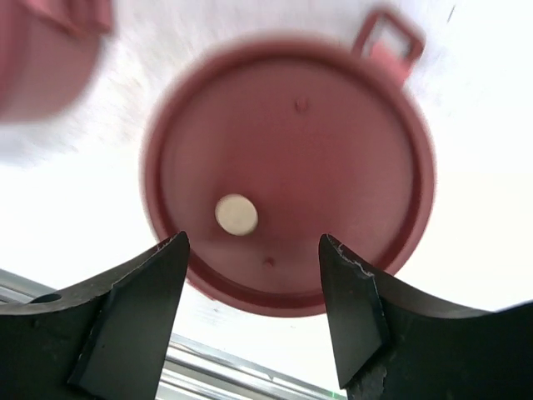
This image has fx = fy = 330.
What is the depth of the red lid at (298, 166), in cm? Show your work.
Physical span ≈ 13.3 cm
Endpoints: (181, 230), (411, 106)
Span in the image = sqrt((411 - 181)^2 + (230 - 106)^2) = 261 px
Depth = focal length * physical span / span in the image = 330 * 13.3 / 261 = 16.8 cm
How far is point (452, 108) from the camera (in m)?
0.204
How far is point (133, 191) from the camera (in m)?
0.249
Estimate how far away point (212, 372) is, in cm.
30.3
